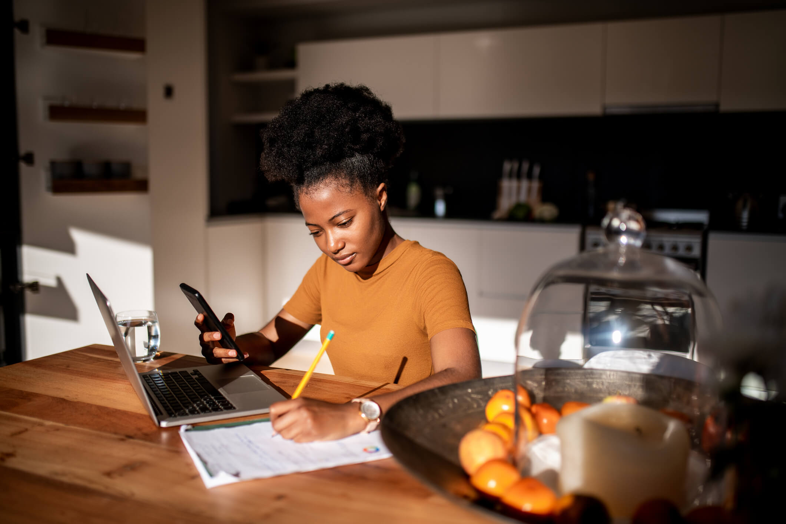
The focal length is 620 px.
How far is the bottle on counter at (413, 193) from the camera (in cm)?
440.6
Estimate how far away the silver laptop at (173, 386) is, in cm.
115.6
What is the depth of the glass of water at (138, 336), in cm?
142.7
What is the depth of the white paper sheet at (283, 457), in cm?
91.7
